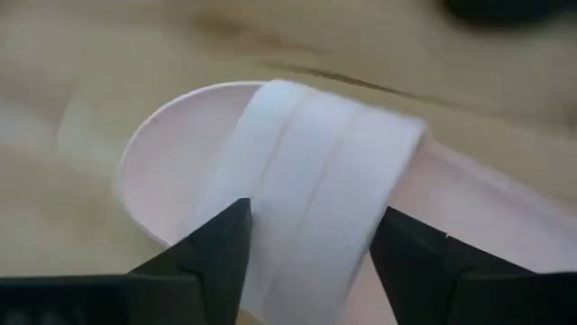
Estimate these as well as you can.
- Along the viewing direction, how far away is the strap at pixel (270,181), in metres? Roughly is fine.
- It's about 0.11 m away.
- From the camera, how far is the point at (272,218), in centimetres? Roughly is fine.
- The point at (272,218) sits about 11 cm away.
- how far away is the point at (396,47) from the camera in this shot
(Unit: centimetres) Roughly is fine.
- Somewhere near 17 cm.
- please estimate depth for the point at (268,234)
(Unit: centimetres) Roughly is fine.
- Its depth is about 11 cm.
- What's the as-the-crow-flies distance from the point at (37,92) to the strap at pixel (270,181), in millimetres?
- Just about 195 mm.
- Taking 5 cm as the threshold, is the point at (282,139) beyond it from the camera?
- yes
